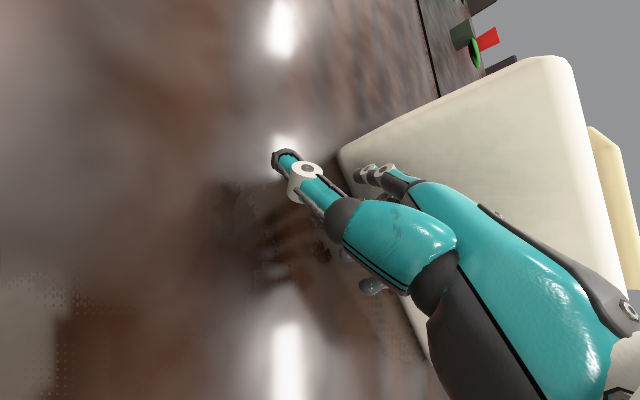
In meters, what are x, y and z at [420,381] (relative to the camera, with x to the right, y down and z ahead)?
(0.072, 0.130, 0.178)

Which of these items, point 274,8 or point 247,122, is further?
point 274,8

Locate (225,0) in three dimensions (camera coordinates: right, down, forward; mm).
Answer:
(-46, -98, 122)

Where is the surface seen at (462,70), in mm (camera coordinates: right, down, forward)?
(388, -352, 674)

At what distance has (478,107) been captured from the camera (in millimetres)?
104

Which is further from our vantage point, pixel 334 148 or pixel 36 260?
pixel 334 148

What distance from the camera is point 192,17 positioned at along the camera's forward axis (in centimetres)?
10.6

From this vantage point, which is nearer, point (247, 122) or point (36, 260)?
point (36, 260)

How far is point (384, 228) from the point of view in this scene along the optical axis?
0.059 meters

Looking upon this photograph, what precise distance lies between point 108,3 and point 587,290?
14.6 centimetres

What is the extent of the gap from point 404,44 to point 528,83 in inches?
11.54

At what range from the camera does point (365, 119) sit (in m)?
0.203

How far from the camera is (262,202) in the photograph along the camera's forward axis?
4.41 inches

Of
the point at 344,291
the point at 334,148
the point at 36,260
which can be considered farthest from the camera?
the point at 334,148

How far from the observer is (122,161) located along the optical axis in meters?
0.077

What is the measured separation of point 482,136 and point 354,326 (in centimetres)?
11.5

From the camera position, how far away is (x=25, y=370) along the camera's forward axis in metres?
0.056

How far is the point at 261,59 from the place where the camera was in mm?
131

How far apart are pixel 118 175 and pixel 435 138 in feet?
0.414

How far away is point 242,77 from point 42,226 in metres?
0.093

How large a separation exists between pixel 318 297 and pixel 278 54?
0.135 metres

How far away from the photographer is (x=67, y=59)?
0.239 feet

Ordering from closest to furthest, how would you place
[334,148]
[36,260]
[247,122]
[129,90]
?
[36,260], [129,90], [247,122], [334,148]
